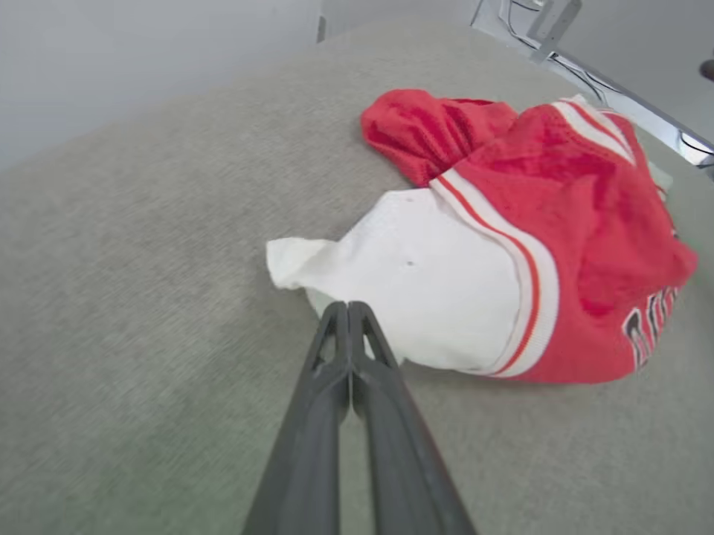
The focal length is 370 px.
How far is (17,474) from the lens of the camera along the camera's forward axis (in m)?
0.13

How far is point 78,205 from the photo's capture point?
7.75 inches

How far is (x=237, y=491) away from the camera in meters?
0.14

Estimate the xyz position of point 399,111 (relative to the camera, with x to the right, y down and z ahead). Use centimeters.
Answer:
(3.1, -11.6, 27.3)

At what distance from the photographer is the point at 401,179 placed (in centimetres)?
26.3

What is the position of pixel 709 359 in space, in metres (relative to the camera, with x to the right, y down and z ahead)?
(0.243, 0.064, 0.252)

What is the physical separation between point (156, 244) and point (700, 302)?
38.3cm

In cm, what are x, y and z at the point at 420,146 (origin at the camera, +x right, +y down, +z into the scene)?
(4.6, -8.8, 26.7)

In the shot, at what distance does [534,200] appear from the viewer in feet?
0.66

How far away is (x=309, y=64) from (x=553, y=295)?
0.29 metres

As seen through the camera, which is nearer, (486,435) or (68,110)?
(486,435)

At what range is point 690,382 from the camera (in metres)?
0.23

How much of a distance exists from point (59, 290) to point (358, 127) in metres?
0.22

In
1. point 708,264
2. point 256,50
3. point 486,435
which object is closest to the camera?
point 486,435

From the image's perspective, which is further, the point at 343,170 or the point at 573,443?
the point at 343,170

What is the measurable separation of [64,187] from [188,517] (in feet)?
0.61

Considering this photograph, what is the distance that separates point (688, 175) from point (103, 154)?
0.54 m

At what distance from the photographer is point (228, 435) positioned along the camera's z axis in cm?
15.1

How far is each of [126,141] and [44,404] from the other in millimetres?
164

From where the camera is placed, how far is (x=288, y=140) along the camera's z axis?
0.26m

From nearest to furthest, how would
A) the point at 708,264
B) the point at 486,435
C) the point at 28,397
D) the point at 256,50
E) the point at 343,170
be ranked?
the point at 28,397 → the point at 486,435 → the point at 343,170 → the point at 708,264 → the point at 256,50

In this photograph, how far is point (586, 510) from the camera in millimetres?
172

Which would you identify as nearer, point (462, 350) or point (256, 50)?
point (462, 350)
